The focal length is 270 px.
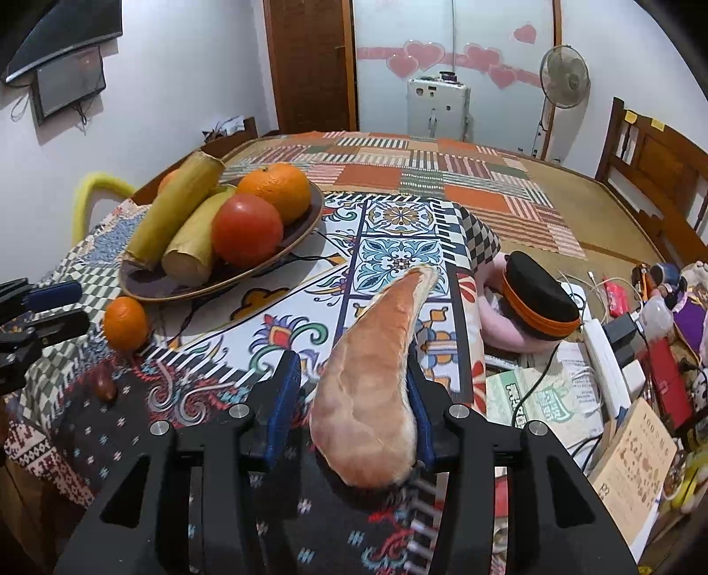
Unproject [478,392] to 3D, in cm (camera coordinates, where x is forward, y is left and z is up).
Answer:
(12.2, -6.7, -5.0)

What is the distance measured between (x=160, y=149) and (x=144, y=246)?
167.3 centimetres

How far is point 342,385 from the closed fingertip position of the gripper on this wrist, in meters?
0.04

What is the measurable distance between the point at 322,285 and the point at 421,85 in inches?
65.93

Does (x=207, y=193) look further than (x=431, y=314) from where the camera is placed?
Yes

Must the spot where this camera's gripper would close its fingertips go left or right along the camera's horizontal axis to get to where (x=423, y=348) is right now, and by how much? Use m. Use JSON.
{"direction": "right", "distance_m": 0.041}

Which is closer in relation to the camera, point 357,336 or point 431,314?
point 357,336

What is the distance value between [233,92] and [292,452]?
2.59 meters

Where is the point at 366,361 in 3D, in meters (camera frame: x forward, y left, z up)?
(0.094, -0.007, -0.024)

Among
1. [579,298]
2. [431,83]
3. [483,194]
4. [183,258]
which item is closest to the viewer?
[183,258]

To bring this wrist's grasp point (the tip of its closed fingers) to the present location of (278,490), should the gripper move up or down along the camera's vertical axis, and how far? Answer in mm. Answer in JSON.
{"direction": "down", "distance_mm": 50}

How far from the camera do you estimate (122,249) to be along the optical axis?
0.842 ft

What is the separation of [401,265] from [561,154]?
2.08 metres

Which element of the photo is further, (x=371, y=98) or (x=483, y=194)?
(x=371, y=98)

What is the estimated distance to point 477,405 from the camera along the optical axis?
0.12 metres

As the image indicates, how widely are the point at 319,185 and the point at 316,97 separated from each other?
217.4cm

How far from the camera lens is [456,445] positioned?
0.07 metres

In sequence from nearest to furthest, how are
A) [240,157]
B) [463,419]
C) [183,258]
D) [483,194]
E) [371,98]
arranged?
[463,419], [183,258], [483,194], [240,157], [371,98]

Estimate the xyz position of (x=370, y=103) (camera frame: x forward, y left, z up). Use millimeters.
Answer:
(1673, -183, 1413)

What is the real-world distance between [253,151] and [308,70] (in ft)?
5.77

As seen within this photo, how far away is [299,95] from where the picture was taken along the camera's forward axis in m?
2.17

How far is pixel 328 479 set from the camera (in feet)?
0.33

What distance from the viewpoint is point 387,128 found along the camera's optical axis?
178.8 cm

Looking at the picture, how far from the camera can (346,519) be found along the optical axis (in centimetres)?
8.6

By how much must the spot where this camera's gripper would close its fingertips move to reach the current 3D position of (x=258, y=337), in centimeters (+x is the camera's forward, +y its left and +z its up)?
(2.7, 5.3, 1.0)

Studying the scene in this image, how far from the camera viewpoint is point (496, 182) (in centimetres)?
73.2

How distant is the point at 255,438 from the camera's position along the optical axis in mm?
68
